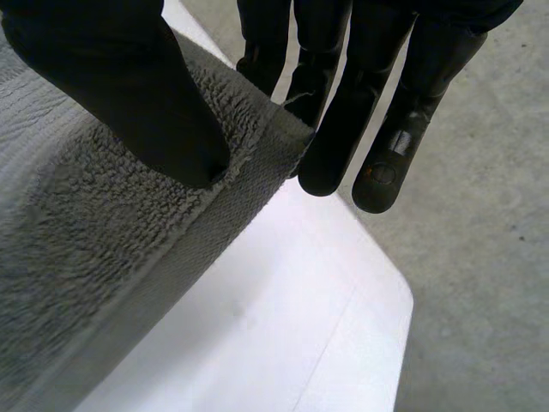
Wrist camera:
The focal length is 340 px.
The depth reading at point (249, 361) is 13.0 inches.
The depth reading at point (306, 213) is 21.9 inches.
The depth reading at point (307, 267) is 18.7 inches.
